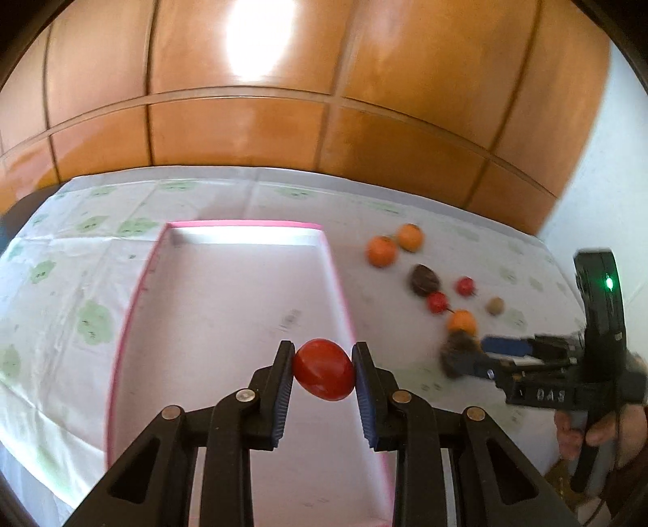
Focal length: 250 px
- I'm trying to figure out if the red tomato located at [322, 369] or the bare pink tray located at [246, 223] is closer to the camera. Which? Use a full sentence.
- In the depth comparison of the red tomato located at [322, 369] and the bare pink tray located at [246, 223], the closer one is the red tomato.
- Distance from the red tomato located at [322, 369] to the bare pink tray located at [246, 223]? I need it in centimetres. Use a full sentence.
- The Euclidean distance from the bare pink tray located at [246, 223] to the red tomato located at [322, 369] measures 21.6cm.
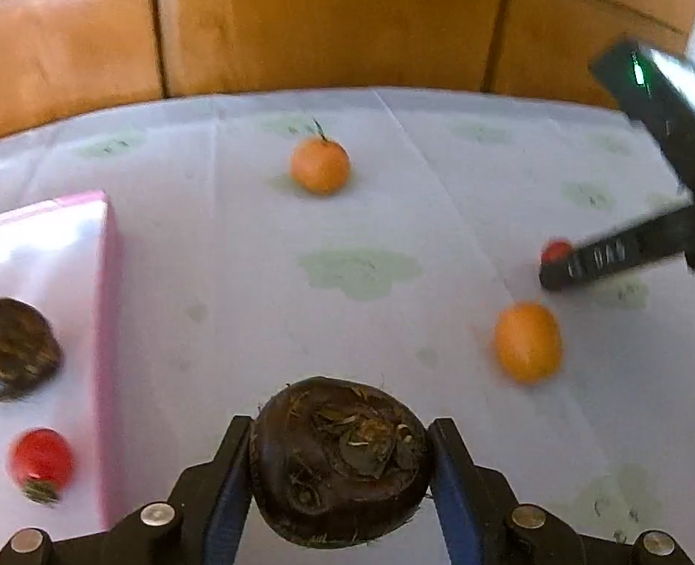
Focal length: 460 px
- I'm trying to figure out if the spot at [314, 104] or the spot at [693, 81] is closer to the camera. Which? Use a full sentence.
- In the depth comparison of the spot at [314, 104] and the spot at [693, 81], the closer one is the spot at [693, 81].
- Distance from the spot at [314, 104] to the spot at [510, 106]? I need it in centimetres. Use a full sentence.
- The Euclidean distance from the spot at [510, 106] to the spot at [314, 104] measures 23.7cm.
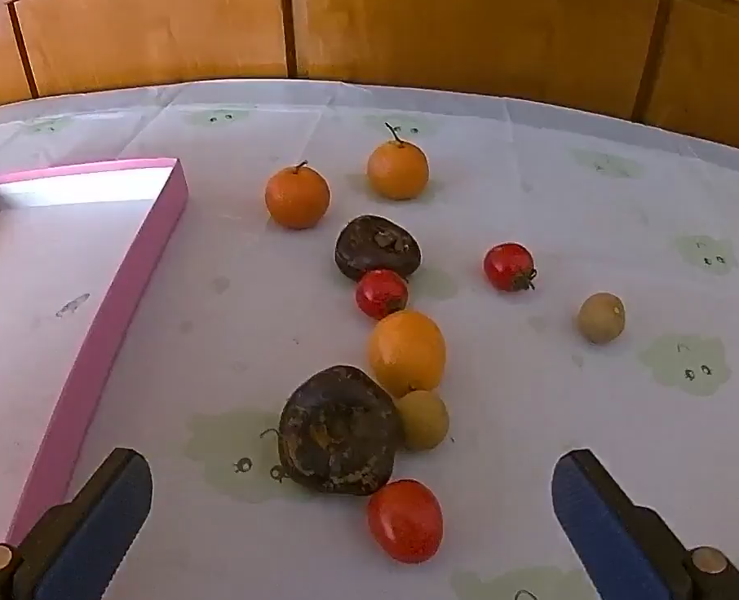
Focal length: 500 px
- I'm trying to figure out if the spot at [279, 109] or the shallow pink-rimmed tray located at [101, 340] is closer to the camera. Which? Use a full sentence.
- In the depth comparison of the spot at [279, 109] and the shallow pink-rimmed tray located at [101, 340], the closer one is the shallow pink-rimmed tray located at [101, 340].
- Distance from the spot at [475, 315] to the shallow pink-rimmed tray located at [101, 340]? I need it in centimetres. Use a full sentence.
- The Euclidean distance from the shallow pink-rimmed tray located at [101, 340] to the spot at [475, 315] measures 18.9cm.
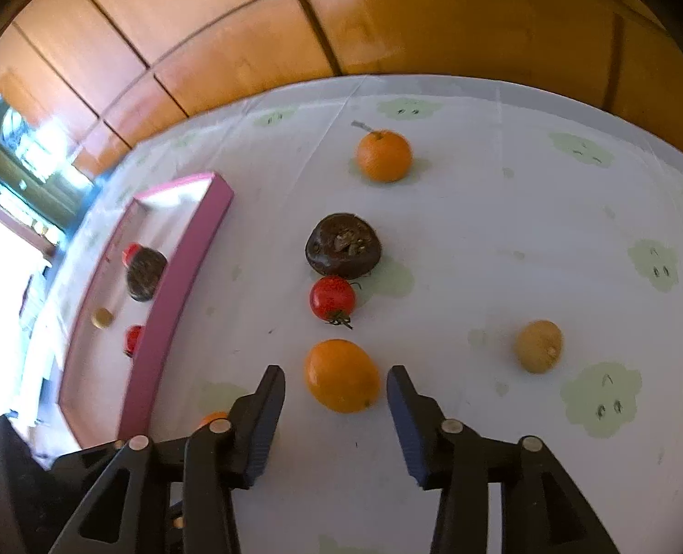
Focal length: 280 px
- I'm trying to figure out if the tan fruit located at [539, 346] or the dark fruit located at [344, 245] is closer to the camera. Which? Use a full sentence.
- In the depth comparison of the tan fruit located at [539, 346] and the dark fruit located at [344, 245], the closer one is the tan fruit.
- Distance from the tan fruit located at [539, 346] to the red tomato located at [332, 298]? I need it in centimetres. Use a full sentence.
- The Euclidean distance from the red tomato located at [332, 298] to the tan fruit located at [539, 346] measures 11.2cm.
